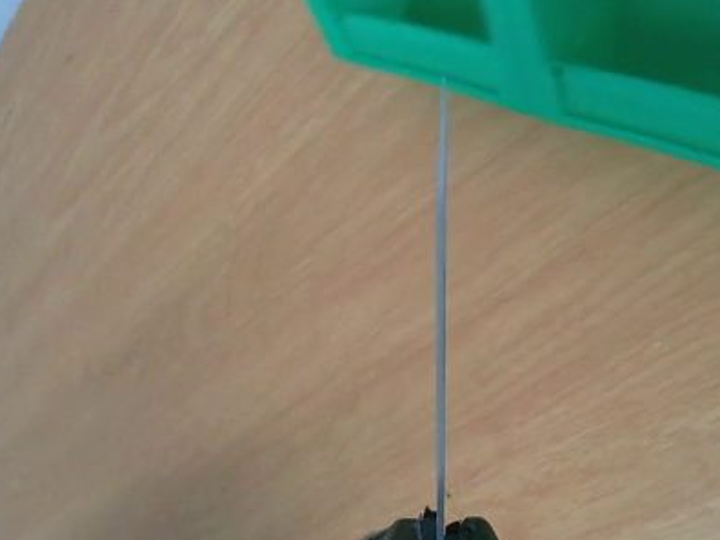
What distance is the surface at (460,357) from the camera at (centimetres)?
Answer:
34.5
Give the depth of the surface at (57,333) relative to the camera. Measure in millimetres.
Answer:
633
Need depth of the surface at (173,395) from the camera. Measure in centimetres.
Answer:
51.5
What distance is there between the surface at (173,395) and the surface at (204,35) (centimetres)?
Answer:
24.5
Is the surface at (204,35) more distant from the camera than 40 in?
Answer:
no
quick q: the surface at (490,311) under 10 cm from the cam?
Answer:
no
